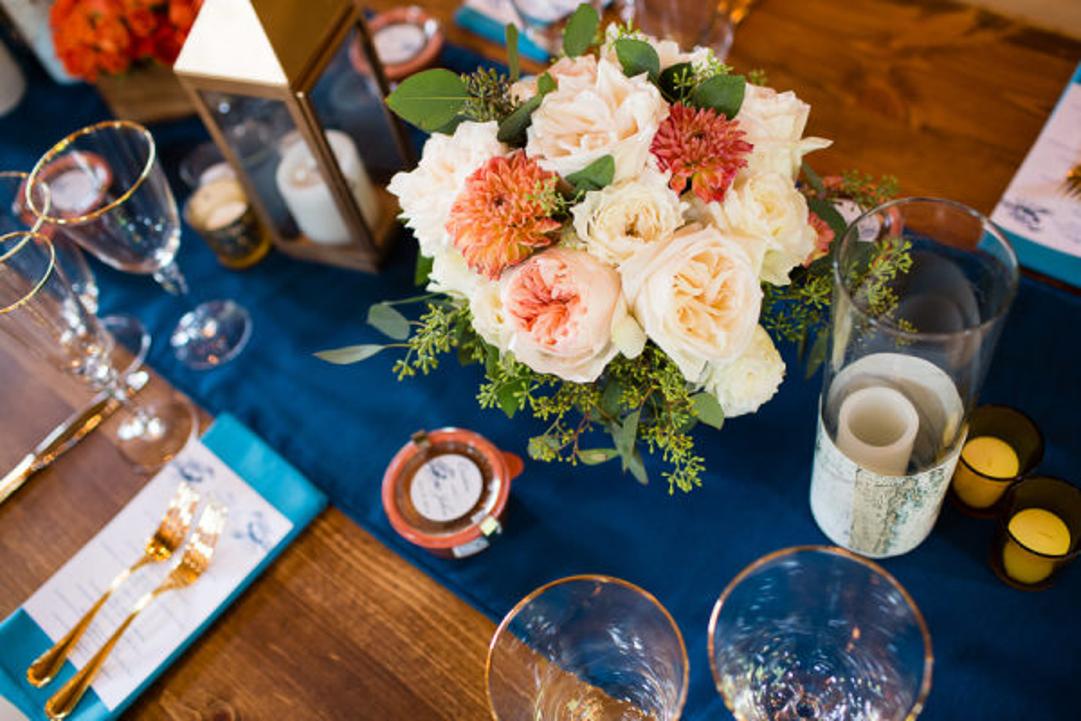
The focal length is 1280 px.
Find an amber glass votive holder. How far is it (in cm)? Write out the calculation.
Pixel: (995, 458)
Endpoints: (964, 511), (1020, 411)
Size in the image = √((1020 - 964)² + (511 - 411)²) = 115 px
Real size ≈ 6.6 cm
Distance from the camera = focal length × real size / size in the image = 1280 × 6.6 / 115 = 73.5 cm
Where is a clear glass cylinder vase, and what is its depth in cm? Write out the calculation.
Pixel: (905, 368)
Endpoints: (862, 552), (944, 202)
Size in the image = √((944 - 862)² + (552 - 202)²) = 359 px
Real size ≈ 19.2 cm
Distance from the camera = focal length × real size / size in the image = 1280 × 19.2 / 359 = 68.5 cm
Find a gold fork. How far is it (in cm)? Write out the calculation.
Pixel: (150, 556)
Endpoints: (33, 684), (197, 491)
Size in the image = √((197 - 33)² + (684 - 491)²) = 253 px
Real size ≈ 16.3 cm
Distance from the camera = focal length × real size / size in the image = 1280 × 16.3 / 253 = 82.5 cm
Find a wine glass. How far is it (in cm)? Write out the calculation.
Pixel: (132, 226)
Endpoints: (65, 137), (231, 357)
Size in the image = √((231 - 65)² + (357 - 137)²) = 276 px
Real size ≈ 19.3 cm
Distance from the camera = focal length × real size / size in the image = 1280 × 19.3 / 276 = 89.5 cm
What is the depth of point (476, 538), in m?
0.777
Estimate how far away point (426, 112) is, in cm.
68.7
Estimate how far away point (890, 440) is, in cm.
69.9
